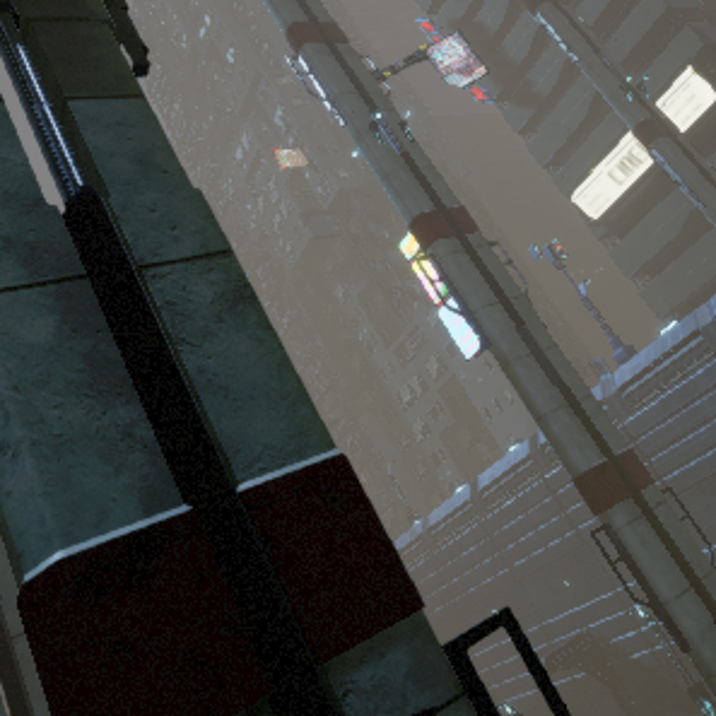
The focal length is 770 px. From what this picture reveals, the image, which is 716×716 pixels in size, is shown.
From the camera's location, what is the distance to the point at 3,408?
452 centimetres

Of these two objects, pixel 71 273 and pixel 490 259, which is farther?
pixel 490 259

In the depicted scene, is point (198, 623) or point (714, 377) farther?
point (714, 377)

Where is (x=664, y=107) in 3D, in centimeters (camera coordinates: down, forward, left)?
(-1366, 4117, -1642)

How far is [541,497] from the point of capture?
132 ft

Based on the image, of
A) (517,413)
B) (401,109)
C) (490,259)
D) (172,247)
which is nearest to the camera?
(172,247)

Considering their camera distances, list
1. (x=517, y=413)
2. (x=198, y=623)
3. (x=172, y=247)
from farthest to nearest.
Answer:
(x=517, y=413) > (x=172, y=247) > (x=198, y=623)

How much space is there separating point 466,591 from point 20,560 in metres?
45.4

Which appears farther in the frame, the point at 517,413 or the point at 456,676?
the point at 517,413

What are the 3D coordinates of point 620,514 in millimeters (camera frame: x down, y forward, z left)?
(3979, 20781, -6794)

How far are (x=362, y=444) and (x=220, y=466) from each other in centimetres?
6780

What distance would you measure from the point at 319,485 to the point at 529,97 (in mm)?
48293

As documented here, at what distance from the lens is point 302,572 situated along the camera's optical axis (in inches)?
187

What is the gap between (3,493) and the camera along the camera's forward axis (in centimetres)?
444

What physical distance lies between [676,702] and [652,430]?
12905 mm

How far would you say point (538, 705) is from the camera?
44.3m

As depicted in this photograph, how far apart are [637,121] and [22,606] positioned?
34.9 m

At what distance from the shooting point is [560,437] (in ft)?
70.7

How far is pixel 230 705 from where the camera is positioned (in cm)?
420

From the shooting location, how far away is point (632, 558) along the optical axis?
20.6 m

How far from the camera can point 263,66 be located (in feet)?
248

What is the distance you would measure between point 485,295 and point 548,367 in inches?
109

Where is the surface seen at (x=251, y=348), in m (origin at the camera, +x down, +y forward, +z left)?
(-0.09, 5.47, 0.77)
